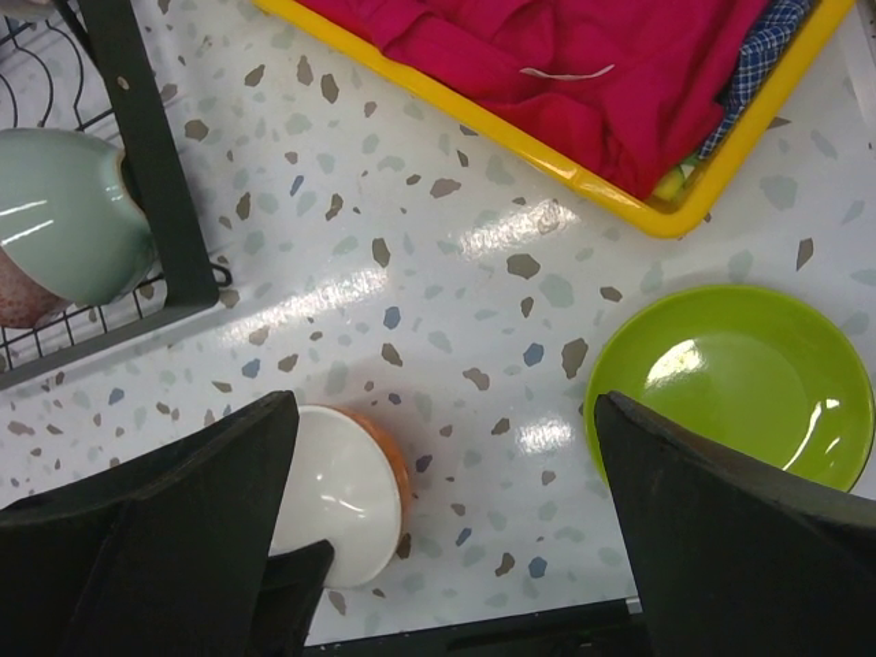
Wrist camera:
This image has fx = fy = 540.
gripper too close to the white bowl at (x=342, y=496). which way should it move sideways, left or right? right
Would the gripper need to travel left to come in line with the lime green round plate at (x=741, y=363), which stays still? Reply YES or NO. NO
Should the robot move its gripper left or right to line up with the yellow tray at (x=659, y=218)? right
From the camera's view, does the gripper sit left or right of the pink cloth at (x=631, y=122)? left
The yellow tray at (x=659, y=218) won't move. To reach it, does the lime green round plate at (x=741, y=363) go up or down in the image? up
